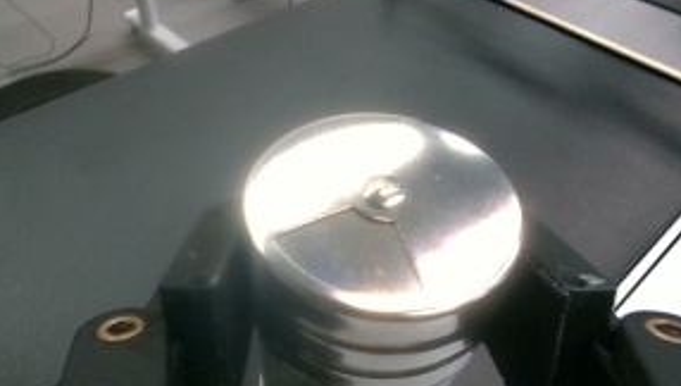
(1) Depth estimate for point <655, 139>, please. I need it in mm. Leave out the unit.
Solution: 215
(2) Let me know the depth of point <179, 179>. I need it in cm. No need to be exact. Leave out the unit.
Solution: 18
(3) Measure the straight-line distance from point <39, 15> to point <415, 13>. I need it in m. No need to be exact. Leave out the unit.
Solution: 2.08
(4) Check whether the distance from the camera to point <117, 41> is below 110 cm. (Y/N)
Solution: N
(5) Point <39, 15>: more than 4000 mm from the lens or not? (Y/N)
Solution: N
